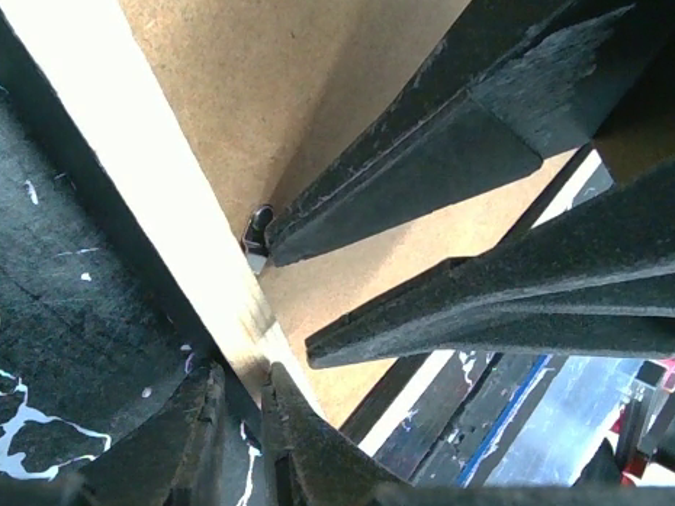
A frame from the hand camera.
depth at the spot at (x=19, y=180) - 10.1 cm
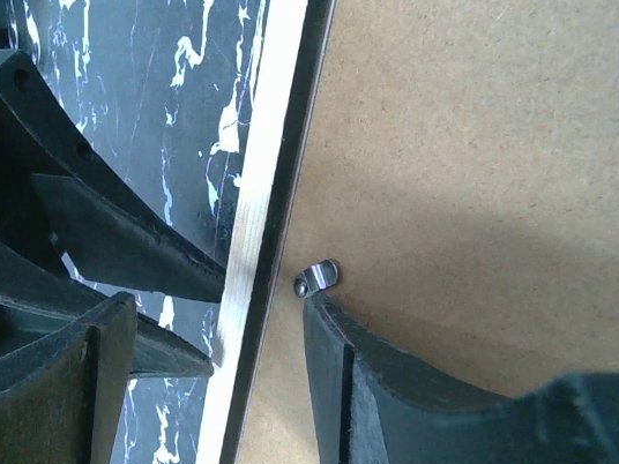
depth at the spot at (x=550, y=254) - 10.9 cm
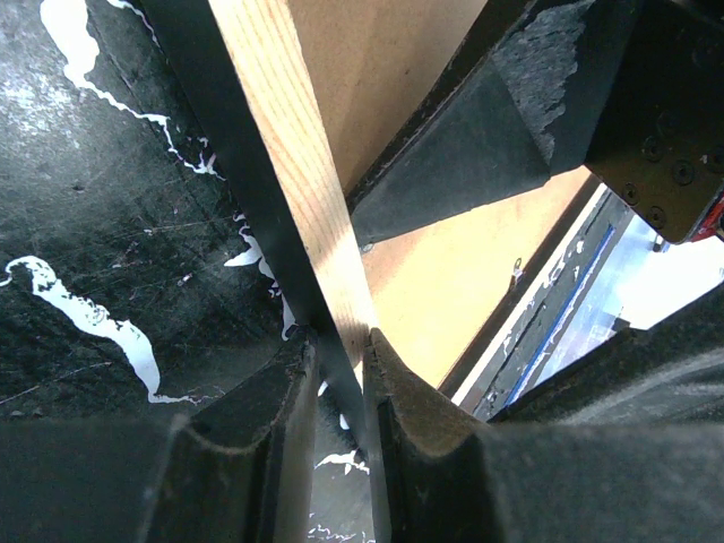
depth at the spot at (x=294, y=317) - 15.0 cm
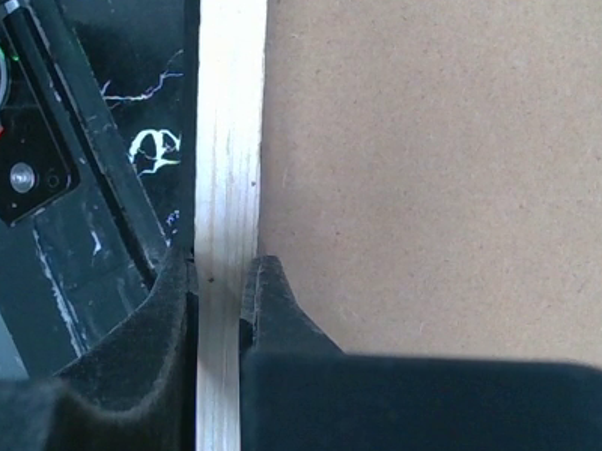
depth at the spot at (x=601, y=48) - 17.3 cm
